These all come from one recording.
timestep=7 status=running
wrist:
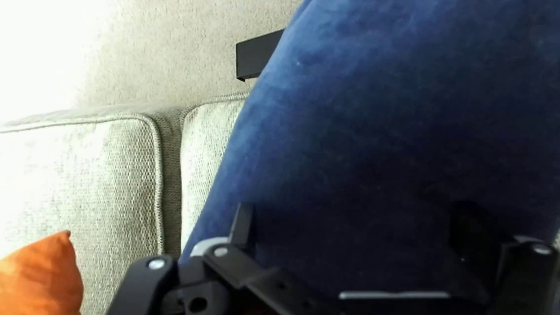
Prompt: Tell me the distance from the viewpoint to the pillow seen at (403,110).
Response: 14.1 cm.

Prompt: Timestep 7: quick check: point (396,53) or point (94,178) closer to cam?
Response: Point (396,53).

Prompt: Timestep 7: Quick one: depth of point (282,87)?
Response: 15.5 cm.

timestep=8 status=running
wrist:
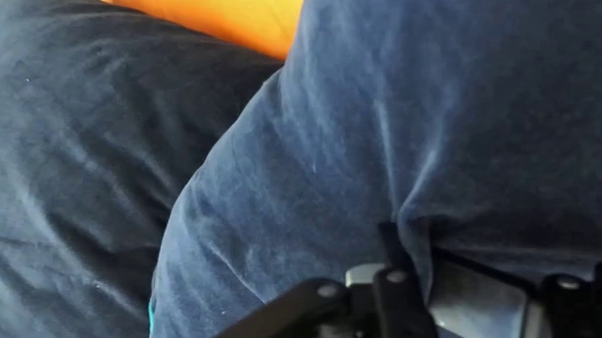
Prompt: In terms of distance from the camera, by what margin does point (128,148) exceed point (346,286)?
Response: 24.3 cm.

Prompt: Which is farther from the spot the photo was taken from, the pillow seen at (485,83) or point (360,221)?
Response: Point (360,221).

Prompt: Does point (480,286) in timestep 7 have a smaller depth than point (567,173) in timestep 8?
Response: No.

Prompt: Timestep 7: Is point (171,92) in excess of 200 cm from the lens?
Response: No.

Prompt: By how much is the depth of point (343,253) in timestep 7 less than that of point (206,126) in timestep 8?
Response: 19.8 cm.

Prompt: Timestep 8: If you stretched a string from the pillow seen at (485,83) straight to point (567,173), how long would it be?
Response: 3.1 cm.

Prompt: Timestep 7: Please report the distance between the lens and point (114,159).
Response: 40.7 cm.

